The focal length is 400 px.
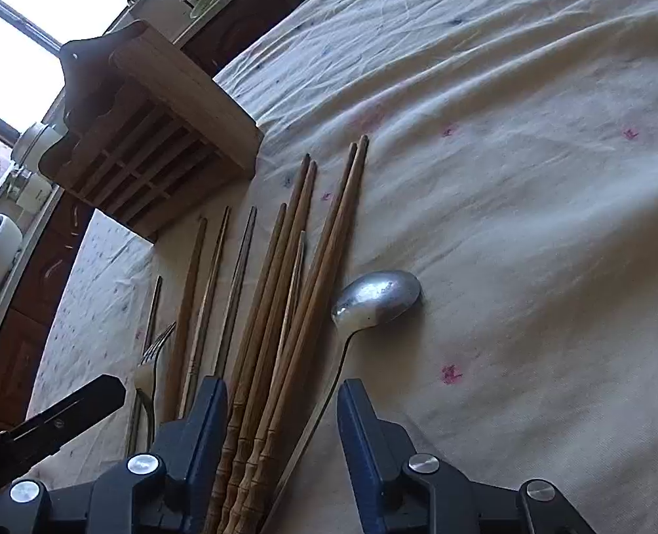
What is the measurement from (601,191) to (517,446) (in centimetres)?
9.1

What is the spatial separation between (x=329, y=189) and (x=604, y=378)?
169 mm

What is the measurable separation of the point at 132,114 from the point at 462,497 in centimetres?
28.2

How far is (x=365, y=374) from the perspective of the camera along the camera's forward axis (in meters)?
0.14

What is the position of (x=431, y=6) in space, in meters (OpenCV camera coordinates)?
(0.088, -0.206, 0.265)

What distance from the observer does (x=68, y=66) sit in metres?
0.26

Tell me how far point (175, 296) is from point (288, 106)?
181 millimetres

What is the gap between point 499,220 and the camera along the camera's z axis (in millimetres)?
143

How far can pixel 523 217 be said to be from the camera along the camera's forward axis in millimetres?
136

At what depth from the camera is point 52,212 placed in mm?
1222

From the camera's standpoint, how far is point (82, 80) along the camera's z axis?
25.9 centimetres

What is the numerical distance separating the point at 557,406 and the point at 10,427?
1.21 metres

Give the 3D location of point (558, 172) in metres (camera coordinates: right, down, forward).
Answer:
(0.089, -0.037, 0.135)

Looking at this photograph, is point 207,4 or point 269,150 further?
point 207,4

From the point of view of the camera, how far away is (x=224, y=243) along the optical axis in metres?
0.27

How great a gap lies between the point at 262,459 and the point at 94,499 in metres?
0.08

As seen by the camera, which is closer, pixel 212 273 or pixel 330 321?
pixel 330 321

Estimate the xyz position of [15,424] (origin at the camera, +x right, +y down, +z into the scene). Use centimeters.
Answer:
(-84.7, 43.1, 79.5)

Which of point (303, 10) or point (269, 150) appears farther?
point (303, 10)

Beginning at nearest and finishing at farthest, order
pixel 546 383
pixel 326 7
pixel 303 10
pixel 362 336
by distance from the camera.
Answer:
pixel 546 383, pixel 362 336, pixel 326 7, pixel 303 10

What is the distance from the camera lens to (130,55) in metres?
0.22

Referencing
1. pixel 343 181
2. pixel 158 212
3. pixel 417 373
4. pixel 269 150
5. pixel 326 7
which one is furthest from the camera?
pixel 326 7

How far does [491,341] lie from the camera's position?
0.12 meters
